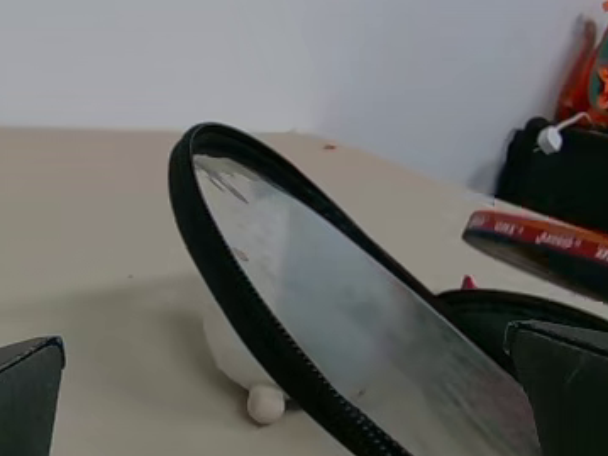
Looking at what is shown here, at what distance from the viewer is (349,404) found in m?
0.107

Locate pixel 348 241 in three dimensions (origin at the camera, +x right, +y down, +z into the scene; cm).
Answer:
(1.5, 0.5, 23.2)

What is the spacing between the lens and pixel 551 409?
96 millimetres

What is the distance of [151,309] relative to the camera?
31.3 centimetres

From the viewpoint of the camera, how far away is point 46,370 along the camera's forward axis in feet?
0.311

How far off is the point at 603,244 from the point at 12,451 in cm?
17.4

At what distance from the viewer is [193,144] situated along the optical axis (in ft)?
0.550

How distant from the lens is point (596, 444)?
0.084 m

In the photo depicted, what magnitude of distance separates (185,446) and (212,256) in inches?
4.93

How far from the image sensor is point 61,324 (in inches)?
11.02

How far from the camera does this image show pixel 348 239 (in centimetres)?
23.2

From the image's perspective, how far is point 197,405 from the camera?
249mm

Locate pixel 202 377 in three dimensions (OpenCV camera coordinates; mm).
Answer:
(-42, 62, 269)

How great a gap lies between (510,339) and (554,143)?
117.2 cm

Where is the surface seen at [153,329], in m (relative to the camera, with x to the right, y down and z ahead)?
(-0.068, 0.046, 0.295)

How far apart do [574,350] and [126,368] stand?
0.673ft
